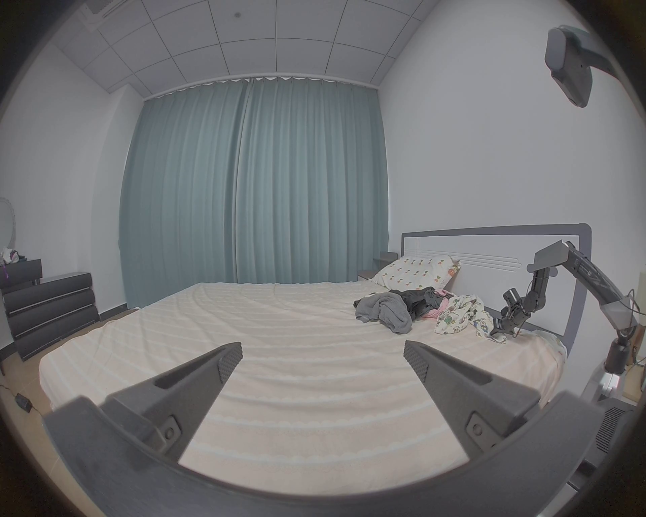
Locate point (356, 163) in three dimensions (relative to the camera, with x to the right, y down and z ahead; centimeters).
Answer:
(39.3, -107.1, 182.1)

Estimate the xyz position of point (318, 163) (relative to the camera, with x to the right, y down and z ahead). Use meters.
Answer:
(-0.030, -1.017, 1.742)

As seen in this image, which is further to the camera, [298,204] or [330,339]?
[298,204]

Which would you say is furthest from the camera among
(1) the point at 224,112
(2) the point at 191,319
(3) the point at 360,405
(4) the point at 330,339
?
(1) the point at 224,112

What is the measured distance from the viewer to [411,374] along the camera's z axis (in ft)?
1.289

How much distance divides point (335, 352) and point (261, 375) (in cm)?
24.1

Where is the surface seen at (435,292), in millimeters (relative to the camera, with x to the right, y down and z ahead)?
(612, 187, 826)

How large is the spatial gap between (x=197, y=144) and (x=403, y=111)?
224.5cm

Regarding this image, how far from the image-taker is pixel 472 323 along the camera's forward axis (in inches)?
24.40

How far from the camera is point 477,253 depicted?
0.782 m

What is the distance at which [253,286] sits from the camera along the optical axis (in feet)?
4.545

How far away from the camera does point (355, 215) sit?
6.187 feet

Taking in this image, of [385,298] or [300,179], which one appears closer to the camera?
[385,298]

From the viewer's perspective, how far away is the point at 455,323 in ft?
2.007

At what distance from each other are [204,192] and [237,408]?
1932 mm

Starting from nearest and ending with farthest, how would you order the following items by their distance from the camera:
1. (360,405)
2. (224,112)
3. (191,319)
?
(360,405), (191,319), (224,112)

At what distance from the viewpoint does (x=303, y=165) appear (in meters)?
1.718

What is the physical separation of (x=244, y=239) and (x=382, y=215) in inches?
60.53

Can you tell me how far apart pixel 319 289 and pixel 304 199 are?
94.9cm

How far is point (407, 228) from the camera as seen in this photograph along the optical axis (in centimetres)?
155.0

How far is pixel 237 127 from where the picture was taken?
154.4cm

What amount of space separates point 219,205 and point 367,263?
1746mm

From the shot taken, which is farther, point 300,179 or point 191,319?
point 300,179
